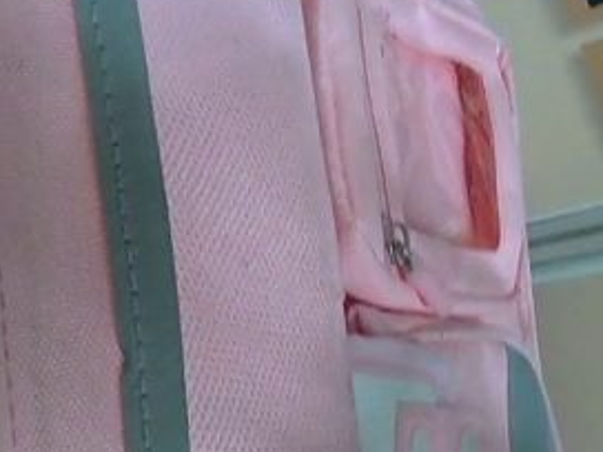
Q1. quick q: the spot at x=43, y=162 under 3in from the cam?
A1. No.

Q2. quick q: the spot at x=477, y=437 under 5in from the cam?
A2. No.

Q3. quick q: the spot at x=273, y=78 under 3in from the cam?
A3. No.

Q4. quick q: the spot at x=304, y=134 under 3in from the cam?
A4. No.

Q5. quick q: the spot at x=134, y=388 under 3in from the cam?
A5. No.

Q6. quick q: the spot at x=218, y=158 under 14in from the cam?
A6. Yes.

